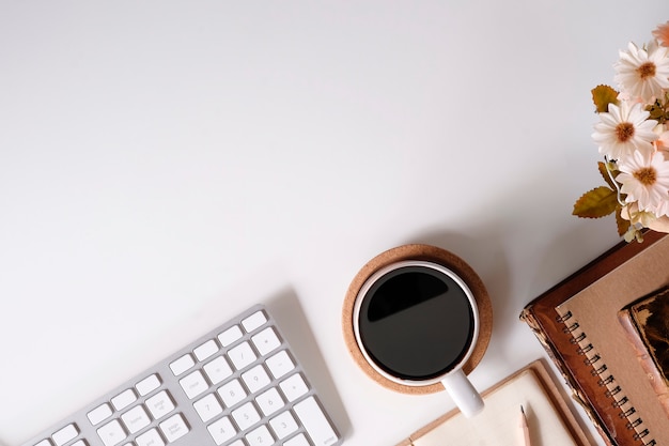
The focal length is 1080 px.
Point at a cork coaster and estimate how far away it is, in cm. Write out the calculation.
Location: (430, 258)
Edge pixels: (343, 333), (483, 285)
Apparent size = √((483 − 343)² + (333 − 285)²) = 148 px
True size ≈ 9.7 cm
Distance from the camera = focal length × true size ÷ apparent size = 1080 × 9.7 ÷ 148 = 70.8 cm
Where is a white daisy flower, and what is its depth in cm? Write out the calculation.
Location: (624, 131)
Edge pixels: (592, 138), (656, 123)
Apparent size = √((656 − 592)² + (138 − 123)²) = 66 px
True size ≈ 3.7 cm
Distance from the camera = focal length × true size ÷ apparent size = 1080 × 3.7 ÷ 66 = 60.5 cm
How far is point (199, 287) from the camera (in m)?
0.714
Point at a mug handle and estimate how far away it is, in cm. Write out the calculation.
Location: (463, 393)
Edge pixels: (449, 373), (477, 413)
Apparent size = √((477 − 449)² + (413 − 373)²) = 49 px
True size ≈ 3.1 cm
Distance from the camera = focal length × true size ÷ apparent size = 1080 × 3.1 ÷ 49 = 68.3 cm
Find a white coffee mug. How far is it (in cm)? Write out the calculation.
Location: (419, 327)
Edge pixels: (378, 270), (478, 412)
Apparent size = √((478 − 378)² + (412 − 270)²) = 174 px
True size ≈ 11.2 cm
Distance from the camera = focal length × true size ÷ apparent size = 1080 × 11.2 ÷ 174 = 69.5 cm
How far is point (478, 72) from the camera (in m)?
0.717
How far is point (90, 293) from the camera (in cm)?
71.0
